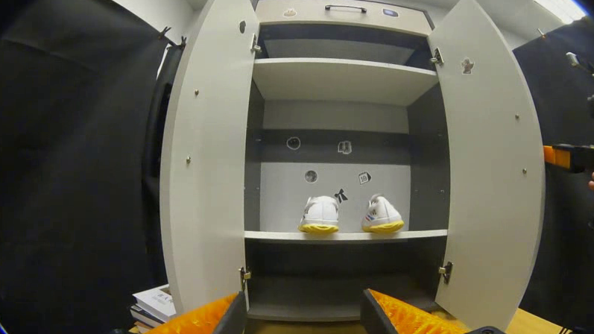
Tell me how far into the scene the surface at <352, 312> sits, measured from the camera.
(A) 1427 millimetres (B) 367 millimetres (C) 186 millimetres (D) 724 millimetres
B

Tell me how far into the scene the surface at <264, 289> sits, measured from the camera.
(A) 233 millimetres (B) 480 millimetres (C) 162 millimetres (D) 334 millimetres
B

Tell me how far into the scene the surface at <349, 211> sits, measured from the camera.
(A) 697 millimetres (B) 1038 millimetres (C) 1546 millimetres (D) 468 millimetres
A

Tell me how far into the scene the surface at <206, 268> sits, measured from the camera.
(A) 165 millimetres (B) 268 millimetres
B

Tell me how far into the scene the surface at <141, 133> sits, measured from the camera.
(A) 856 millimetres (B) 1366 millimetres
A

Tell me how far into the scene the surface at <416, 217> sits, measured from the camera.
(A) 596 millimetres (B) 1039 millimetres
A

